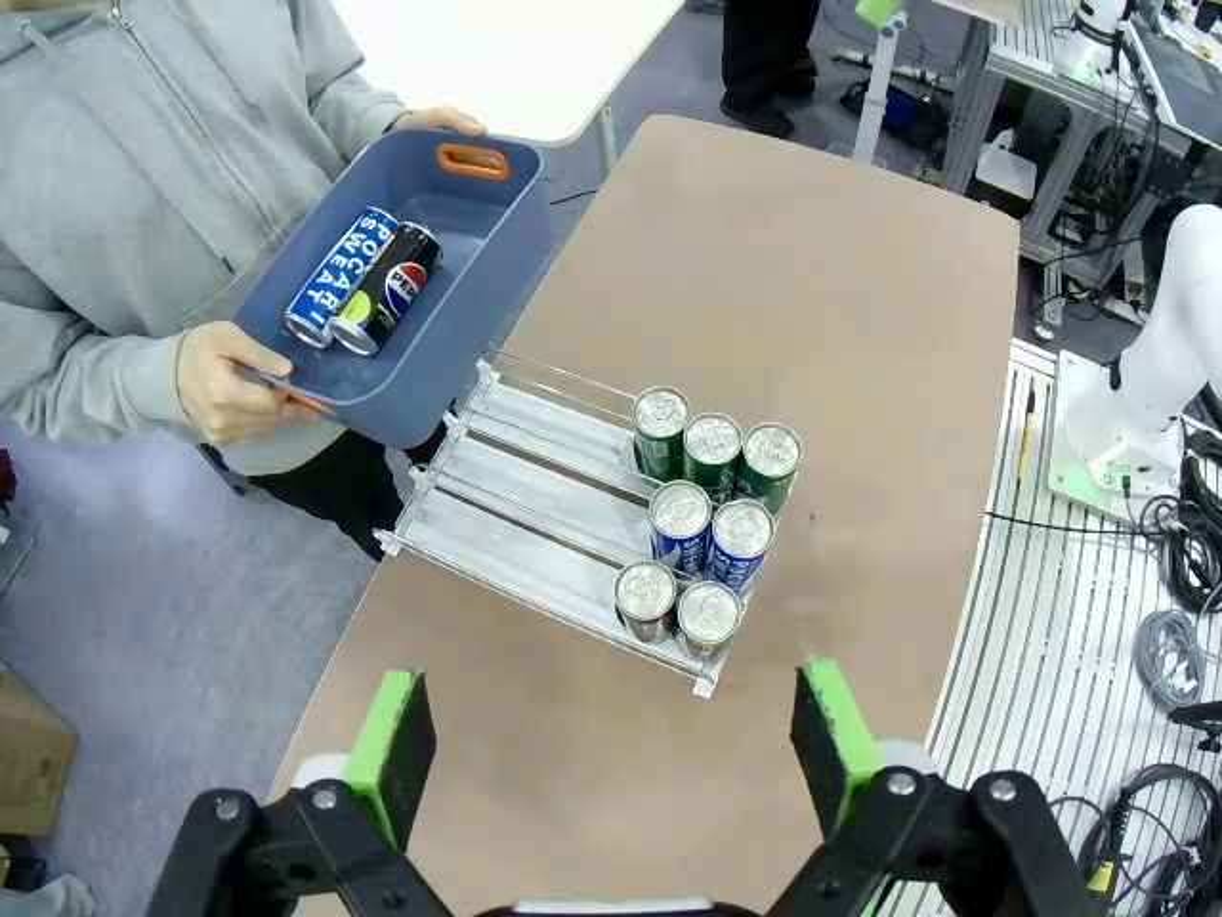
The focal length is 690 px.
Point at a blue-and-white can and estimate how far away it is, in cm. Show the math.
Position in the image: (745, 526)
Edge pixels: (712, 531), (764, 555)
Size in the image = √((764 − 712)² + (555 − 531)²) = 57 px
Actual size ≈ 4.7 cm
Depth = focal length × actual size ÷ size in the image = 690 × 4.7 ÷ 57 = 56.9 cm
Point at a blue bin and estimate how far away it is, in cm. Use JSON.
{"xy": [472, 190], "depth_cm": 62.4}
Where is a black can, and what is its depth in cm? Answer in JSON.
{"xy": [401, 272], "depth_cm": 55.9}
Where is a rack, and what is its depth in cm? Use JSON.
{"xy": [527, 505], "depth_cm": 72.8}
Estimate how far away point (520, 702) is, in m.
0.647
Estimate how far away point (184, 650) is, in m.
1.580
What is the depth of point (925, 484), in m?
0.708
